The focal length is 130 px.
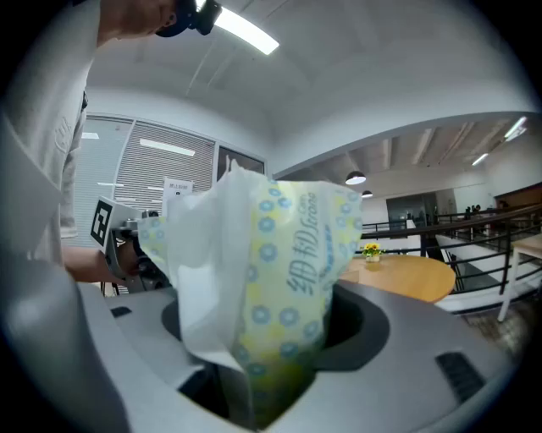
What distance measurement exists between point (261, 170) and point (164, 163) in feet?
4.986

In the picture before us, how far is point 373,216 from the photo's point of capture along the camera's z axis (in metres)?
5.251

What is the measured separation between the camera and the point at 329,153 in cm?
161.1

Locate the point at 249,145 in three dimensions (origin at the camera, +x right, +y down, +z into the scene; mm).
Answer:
(-345, -1211, 2001)

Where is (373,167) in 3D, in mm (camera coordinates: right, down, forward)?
(4634, -2180, 4553)

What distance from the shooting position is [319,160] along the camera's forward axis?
1.810 m

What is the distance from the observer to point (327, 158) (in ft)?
5.708

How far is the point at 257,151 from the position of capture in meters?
2.105

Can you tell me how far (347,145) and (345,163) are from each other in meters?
3.930

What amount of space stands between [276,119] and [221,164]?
1.759m

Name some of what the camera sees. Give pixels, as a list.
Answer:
- packet [271, 280]

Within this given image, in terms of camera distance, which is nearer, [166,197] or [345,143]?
[166,197]

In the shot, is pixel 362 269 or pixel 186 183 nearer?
pixel 362 269

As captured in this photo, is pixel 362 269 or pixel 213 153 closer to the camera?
pixel 362 269

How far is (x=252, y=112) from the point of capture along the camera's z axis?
7.008ft

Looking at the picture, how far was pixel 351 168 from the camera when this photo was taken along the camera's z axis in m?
4.896

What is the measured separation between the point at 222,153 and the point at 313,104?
5.899 ft

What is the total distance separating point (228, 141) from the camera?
172.3 cm
